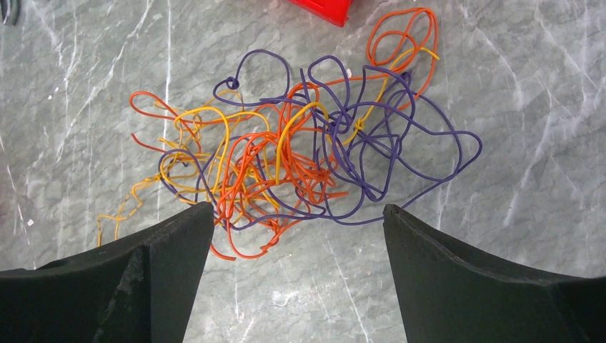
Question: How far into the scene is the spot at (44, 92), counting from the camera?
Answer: roughly 0.291 meters

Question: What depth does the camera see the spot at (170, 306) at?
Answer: roughly 0.103 meters

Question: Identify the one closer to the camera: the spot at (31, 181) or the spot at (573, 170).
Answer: the spot at (573, 170)

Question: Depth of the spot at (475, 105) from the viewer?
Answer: roughly 0.219 meters

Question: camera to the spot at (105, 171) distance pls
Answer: roughly 0.279 meters

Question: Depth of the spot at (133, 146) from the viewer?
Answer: roughly 0.273 meters

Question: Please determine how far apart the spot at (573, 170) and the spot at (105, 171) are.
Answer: roughly 0.371 meters

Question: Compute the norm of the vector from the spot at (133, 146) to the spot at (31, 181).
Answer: roughly 0.118 meters

